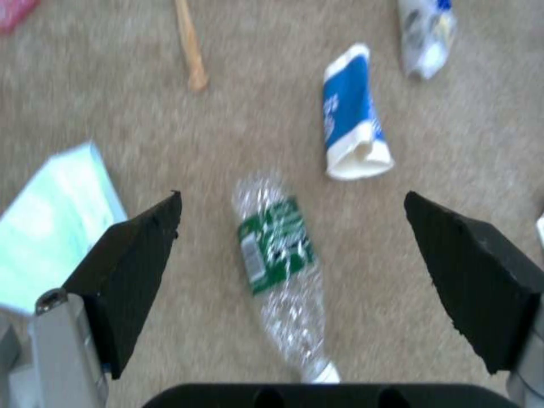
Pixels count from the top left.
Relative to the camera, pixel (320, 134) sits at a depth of 391 millimeters.
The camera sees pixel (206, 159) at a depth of 346 millimeters.
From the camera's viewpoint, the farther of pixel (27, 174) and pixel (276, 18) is pixel (276, 18).
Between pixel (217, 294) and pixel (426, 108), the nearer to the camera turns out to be pixel (217, 294).
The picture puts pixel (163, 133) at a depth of 344 millimeters.
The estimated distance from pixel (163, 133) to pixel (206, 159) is 59 millimeters.
